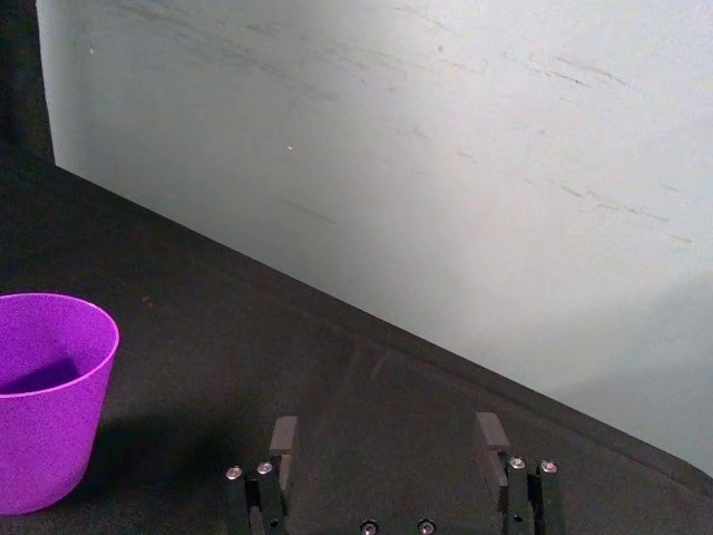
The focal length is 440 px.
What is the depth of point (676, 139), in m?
0.55
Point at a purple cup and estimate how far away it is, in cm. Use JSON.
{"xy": [58, 339], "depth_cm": 20.7}
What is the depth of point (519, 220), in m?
0.64
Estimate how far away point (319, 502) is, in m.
0.26
